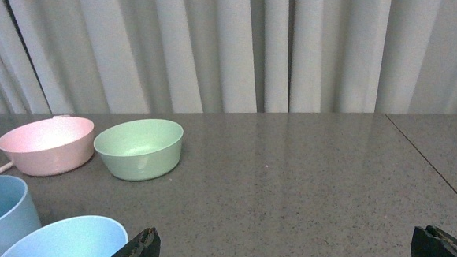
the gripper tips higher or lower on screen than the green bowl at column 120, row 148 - Lower.
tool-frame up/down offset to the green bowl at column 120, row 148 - Down: 14.3cm.
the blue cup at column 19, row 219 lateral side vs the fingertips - Left.
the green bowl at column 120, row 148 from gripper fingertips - 41.8cm.
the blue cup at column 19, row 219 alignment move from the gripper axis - Left: 18.5cm, down: 8.6cm.
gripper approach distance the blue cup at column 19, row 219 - 10.7cm.
